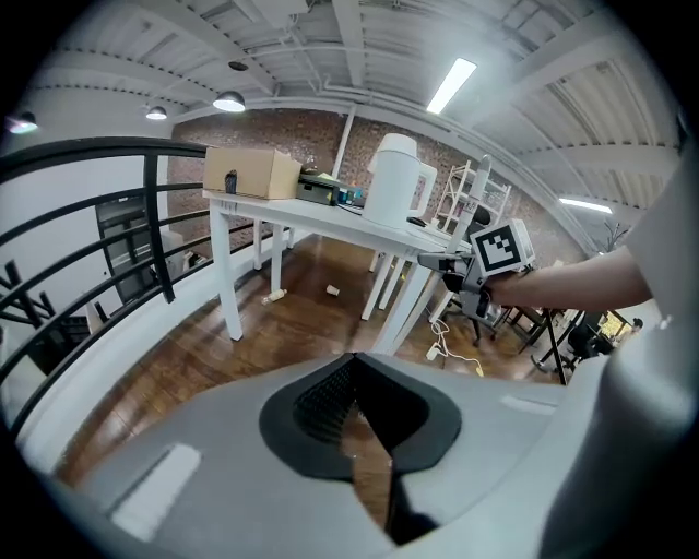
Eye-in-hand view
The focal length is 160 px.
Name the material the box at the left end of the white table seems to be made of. Brown cardboard
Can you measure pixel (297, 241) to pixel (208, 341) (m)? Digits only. 1.84
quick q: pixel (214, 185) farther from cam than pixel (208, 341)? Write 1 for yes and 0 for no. 0
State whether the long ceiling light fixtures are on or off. The long ceiling light fixtures are on.
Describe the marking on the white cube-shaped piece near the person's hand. It has a black-and-white square marker pattern on it.
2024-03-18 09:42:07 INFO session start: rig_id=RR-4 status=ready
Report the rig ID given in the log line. The rig ID in the log line is RR-4.
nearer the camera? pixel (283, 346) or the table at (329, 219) table at (329, 219)
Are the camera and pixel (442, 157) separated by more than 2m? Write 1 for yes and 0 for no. 1
